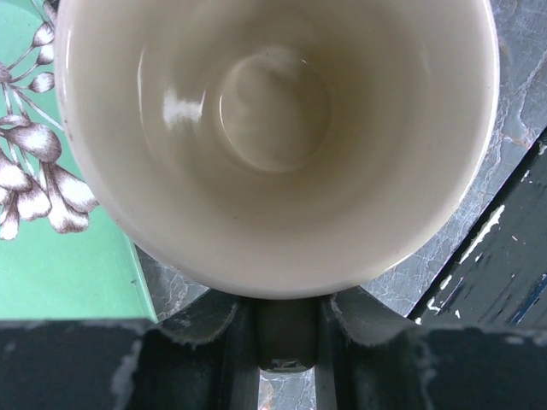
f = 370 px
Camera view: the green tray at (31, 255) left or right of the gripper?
left

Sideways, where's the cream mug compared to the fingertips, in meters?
left by 0.003 m

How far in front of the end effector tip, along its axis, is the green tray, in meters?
0.032 m

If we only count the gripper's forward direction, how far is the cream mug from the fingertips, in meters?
0.046 m

